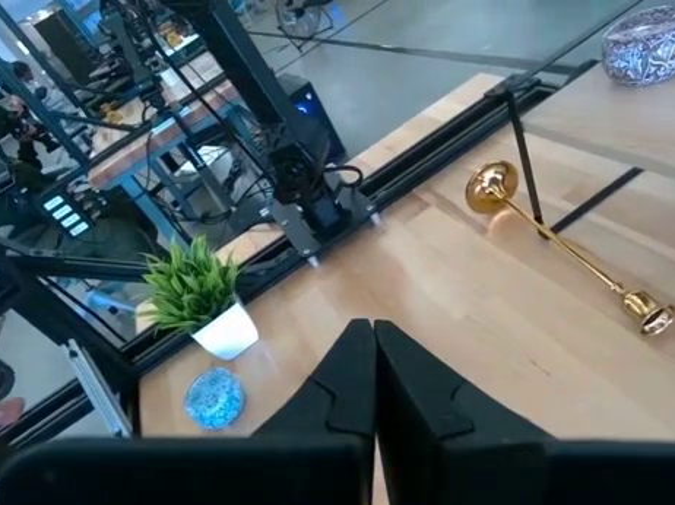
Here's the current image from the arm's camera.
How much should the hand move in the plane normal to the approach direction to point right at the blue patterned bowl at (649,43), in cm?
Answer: Right 22.6 centimeters / up 8.3 centimeters
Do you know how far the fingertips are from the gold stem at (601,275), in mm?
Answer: 408 millimeters
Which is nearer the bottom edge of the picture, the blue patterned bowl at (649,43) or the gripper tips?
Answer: The gripper tips
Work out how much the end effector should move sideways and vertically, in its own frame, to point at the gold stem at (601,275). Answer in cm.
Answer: Right 24.0 centimeters / down 11.3 centimeters
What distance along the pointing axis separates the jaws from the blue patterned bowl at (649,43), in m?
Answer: 0.289 meters
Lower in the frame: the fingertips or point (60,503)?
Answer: Point (60,503)
